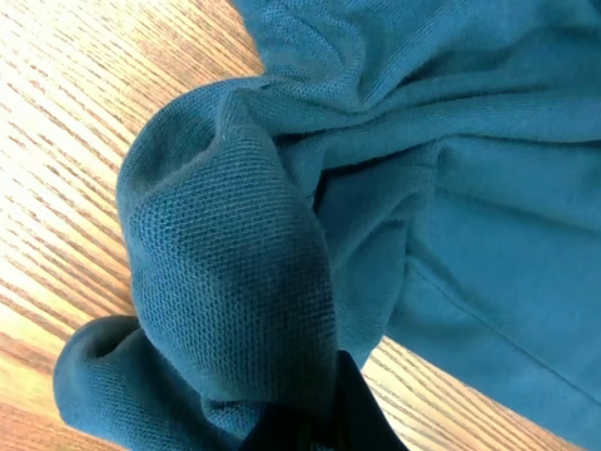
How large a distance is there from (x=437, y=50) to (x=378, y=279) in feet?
0.346

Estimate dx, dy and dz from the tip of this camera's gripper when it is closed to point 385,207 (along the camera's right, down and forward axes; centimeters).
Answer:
(3.3, -4.2, 8.6)

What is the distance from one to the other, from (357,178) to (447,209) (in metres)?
0.053

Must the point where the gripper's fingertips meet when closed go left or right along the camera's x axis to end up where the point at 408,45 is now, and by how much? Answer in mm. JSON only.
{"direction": "right", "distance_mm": 38}

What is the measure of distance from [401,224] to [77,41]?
0.154 m

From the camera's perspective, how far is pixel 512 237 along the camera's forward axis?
0.211m

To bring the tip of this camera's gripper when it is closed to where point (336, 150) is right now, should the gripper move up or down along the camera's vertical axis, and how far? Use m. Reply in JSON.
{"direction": "up", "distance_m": 0.065}

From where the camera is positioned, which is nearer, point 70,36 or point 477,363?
point 70,36

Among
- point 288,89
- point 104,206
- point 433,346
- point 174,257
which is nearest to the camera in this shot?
point 174,257

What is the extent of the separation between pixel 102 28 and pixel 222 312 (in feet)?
0.430

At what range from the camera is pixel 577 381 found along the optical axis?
0.249 metres

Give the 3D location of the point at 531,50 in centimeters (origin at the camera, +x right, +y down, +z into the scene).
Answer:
(10.4, -7.9, 17.6)

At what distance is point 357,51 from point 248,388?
0.414 ft

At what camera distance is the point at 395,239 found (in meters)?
0.195

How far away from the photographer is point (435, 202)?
19.6 centimetres

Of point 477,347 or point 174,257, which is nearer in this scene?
point 174,257

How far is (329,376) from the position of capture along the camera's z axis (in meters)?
0.079

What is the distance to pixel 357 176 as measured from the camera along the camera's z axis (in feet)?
0.597

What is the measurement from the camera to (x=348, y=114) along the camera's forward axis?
6.49 inches

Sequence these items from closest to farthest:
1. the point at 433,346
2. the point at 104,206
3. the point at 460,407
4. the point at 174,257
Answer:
the point at 174,257, the point at 104,206, the point at 433,346, the point at 460,407

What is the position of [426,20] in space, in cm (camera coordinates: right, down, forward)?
(5.1, -8.2, 16.0)

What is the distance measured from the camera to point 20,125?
164 millimetres

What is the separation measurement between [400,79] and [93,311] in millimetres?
173

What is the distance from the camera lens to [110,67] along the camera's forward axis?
16.1cm

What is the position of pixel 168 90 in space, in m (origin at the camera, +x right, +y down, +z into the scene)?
(-0.053, -0.054, 0.167)

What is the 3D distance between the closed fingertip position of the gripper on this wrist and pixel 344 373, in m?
0.018

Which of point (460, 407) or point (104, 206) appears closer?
point (104, 206)
